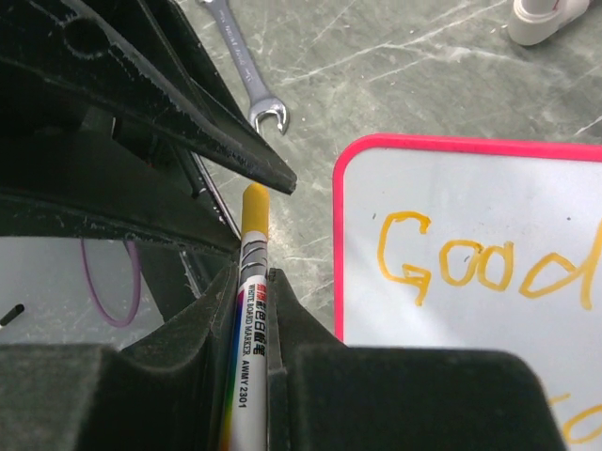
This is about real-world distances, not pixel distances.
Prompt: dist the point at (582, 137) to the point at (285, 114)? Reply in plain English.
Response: Just about 25.2cm.

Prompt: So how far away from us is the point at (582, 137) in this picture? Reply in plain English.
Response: Its depth is about 33.5cm.

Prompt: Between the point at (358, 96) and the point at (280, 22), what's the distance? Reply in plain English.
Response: Around 12.2cm, point to point.

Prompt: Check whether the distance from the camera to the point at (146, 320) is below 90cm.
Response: Yes

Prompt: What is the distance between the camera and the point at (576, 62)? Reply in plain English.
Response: 33.9cm, roughly.

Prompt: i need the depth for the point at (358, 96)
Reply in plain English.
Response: The point at (358, 96) sits about 39.3cm away.

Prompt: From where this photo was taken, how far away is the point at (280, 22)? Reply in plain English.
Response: Roughly 42.4cm.

